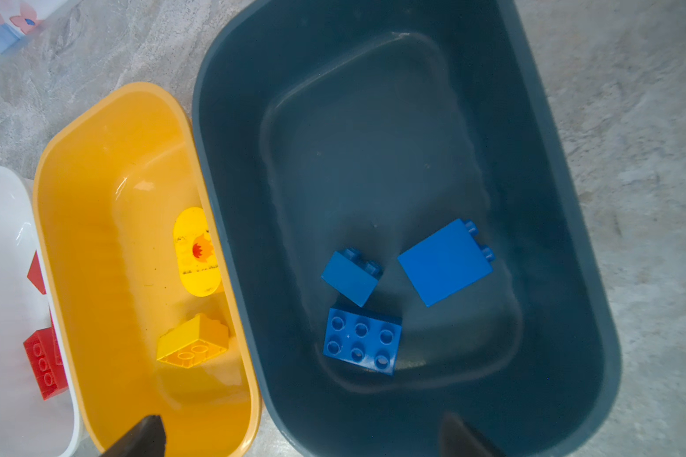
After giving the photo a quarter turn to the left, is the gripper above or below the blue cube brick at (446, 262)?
below

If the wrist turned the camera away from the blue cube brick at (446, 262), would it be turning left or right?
left

